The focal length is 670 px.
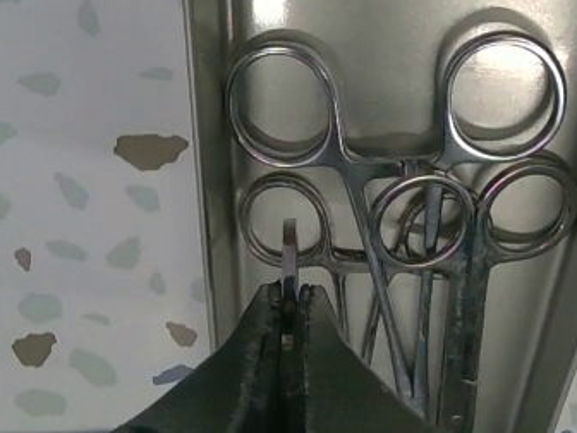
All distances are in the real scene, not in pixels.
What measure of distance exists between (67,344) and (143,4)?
12.0 centimetres

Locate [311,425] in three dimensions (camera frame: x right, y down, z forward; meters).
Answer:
(0.003, 0.023, 0.076)

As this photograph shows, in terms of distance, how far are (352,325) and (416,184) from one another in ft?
0.180

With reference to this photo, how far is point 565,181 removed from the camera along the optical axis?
154mm

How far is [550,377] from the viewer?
184 millimetres

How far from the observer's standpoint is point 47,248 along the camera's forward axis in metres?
0.198

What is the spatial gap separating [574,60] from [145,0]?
96 mm

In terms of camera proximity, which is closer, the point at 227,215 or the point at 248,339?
the point at 248,339

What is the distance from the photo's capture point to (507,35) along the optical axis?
138 mm

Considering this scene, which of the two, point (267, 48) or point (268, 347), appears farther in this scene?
point (267, 48)

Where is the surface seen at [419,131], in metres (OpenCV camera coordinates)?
(0.031, -0.020, 0.157)

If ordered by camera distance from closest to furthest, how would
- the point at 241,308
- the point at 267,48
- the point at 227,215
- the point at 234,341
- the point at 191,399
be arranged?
the point at 191,399
the point at 234,341
the point at 267,48
the point at 227,215
the point at 241,308

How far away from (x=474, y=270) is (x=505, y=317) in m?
0.026

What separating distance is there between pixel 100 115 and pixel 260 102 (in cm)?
4.1

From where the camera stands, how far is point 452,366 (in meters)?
0.191

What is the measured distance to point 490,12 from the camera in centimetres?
13.8

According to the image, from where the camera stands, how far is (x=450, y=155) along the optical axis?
0.503 ft

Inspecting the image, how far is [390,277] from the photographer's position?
0.180 m

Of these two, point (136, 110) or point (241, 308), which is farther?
point (241, 308)

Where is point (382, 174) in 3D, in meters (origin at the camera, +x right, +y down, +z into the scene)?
(0.023, -0.010, 0.161)

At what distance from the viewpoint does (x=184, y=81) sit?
0.159 meters

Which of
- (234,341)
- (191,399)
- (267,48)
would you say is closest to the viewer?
(191,399)

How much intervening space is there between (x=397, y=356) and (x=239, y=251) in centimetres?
5.5
